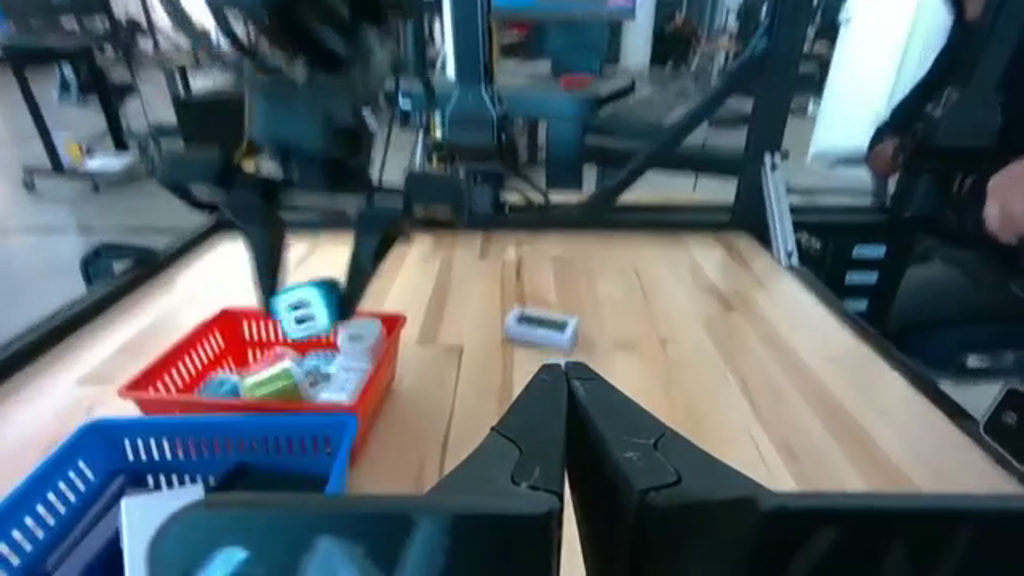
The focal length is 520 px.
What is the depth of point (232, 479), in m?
0.283
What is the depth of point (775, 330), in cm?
48.3
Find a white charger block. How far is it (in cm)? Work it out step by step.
Location: (541, 328)
Opposite edges: (504, 322), (577, 334)
Span in the image = sqrt((577 - 504)^2 + (334 - 322)^2) = 74 px
Actual span: about 6.6 cm
Distance from the camera = focal length * actual span / span in the image = 520 * 6.6 / 74 = 46.4 cm
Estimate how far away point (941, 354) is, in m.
0.772
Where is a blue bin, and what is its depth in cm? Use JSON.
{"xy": [157, 450], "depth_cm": 28.9}
